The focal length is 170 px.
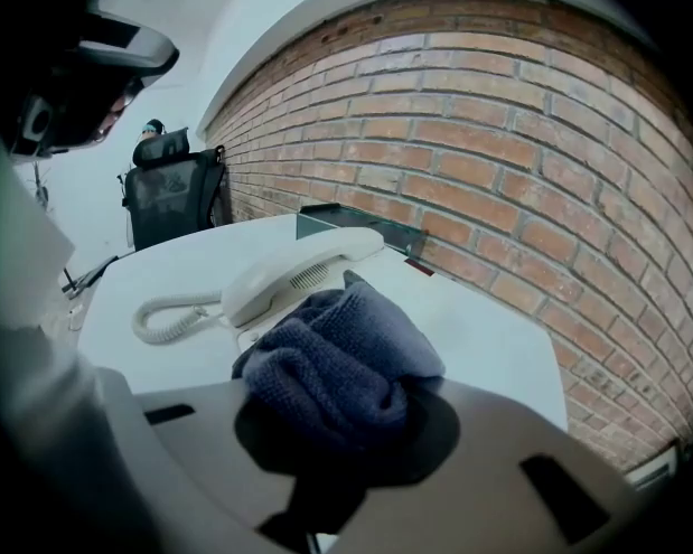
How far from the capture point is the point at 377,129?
31.0 cm

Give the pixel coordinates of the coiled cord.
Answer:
(170, 319)

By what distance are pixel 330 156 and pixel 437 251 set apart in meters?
0.39

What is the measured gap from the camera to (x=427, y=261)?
35.2cm

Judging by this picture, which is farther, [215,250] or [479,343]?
[215,250]

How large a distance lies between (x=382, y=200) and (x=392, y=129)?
0.17 metres

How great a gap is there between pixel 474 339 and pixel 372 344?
0.22 m

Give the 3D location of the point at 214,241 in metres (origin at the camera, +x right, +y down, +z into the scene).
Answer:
(-0.329, -0.089, 0.357)

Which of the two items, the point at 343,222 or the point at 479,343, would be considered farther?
the point at 343,222

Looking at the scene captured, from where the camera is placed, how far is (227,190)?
1.16 metres

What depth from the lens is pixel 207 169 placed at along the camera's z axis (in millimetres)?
977

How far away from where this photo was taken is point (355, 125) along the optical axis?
33.9 centimetres

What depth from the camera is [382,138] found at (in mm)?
313

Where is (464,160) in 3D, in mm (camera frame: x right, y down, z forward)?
(213, -213, 233)

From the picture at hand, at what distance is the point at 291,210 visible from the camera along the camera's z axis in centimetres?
62.9

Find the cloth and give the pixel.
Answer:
(338, 366)

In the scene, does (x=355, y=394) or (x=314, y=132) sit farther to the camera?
(x=314, y=132)

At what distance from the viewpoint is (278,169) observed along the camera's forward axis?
0.60 m

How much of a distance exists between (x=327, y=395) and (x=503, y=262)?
1.181 ft
